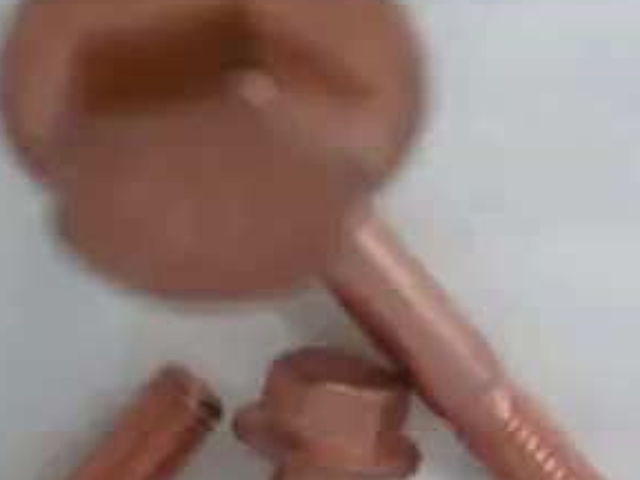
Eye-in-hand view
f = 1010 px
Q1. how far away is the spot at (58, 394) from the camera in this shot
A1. about 23.1 cm

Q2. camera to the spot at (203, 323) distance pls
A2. about 23.4 cm

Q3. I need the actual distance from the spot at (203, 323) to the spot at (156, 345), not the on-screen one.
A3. about 1.2 cm

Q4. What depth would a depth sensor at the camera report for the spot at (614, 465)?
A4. about 23.4 cm

